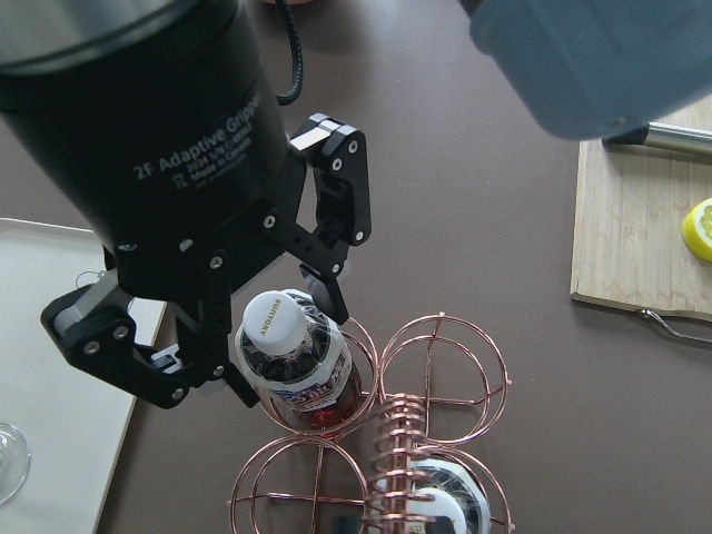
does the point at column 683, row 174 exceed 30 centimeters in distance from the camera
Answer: yes
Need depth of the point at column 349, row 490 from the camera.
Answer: 42.6 centimeters
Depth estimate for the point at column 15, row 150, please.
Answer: 56.4 centimeters
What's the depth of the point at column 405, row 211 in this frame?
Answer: 52.1 centimeters
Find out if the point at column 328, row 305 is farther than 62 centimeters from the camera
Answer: no
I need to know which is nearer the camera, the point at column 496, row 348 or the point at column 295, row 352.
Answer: the point at column 295, row 352
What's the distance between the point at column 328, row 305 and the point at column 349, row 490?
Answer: 21.7 centimeters
